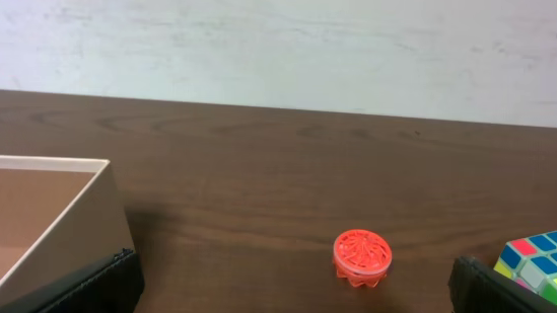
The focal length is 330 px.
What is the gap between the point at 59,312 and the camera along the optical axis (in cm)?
6.8

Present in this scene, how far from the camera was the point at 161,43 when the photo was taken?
1.852 ft

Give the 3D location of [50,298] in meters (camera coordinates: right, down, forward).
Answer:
(-0.047, 0.030, 0.070)

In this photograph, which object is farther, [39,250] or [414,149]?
[414,149]

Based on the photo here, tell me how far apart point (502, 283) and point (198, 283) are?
0.259 meters

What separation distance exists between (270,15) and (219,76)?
13.8cm

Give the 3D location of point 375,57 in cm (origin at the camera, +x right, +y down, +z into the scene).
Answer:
(16.4, -16.7, 54.5)

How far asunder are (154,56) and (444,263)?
0.538 m

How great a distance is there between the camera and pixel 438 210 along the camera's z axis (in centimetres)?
37.7

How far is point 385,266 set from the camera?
276 millimetres

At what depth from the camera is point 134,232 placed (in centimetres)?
33.6

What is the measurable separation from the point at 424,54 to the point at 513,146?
0.689ft

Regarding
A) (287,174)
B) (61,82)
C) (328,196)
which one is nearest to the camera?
(328,196)

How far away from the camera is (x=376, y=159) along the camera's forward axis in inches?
18.55

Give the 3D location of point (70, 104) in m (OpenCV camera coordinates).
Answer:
(-0.371, -0.092, 0.603)

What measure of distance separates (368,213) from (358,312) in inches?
5.05

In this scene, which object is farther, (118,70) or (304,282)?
(118,70)

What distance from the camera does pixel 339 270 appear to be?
0.947 feet

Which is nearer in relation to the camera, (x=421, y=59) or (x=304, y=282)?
(x=304, y=282)

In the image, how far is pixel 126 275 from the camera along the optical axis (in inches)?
3.64

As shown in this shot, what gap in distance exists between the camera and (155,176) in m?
0.420

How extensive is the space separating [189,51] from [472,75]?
48.5cm

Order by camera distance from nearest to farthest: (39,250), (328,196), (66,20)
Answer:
1. (39,250)
2. (328,196)
3. (66,20)
